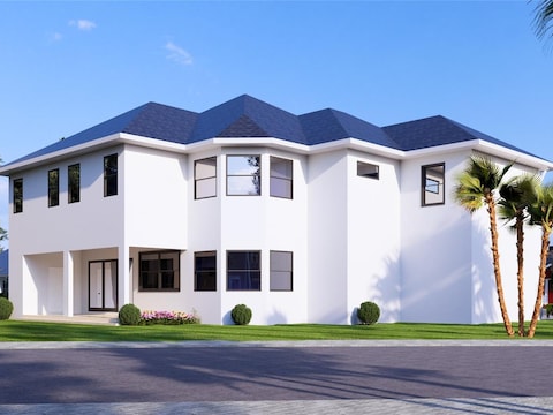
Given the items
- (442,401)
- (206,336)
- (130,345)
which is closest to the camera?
(442,401)

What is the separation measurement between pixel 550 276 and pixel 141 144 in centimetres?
2984

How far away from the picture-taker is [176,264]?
26767mm

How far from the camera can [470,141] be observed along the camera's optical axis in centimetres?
2566

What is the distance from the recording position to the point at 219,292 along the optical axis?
2504 cm

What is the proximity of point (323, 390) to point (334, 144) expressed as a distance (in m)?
16.6

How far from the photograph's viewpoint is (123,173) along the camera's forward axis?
24.9 meters

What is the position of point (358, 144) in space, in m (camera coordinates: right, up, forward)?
(2.90, 2.21, 25.62)

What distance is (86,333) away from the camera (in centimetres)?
2064

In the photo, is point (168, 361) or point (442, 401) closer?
point (442, 401)

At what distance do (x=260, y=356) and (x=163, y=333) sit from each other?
6.97m

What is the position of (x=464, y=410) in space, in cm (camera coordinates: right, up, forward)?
(212, -229, 825)

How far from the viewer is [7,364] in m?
12.6

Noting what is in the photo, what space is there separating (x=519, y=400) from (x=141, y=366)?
650cm

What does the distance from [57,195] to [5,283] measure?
19.7 meters

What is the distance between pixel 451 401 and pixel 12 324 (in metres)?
20.3

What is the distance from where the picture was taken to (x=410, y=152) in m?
27.4

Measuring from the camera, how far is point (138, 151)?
25346mm

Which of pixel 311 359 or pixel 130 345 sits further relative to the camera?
pixel 130 345

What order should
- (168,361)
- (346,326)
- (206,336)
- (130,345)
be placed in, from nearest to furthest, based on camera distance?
(168,361) < (130,345) < (206,336) < (346,326)

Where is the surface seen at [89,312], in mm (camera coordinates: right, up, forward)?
(-7944, -4476, 30290)

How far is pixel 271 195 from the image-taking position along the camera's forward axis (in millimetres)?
25852

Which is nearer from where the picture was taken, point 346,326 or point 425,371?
point 425,371
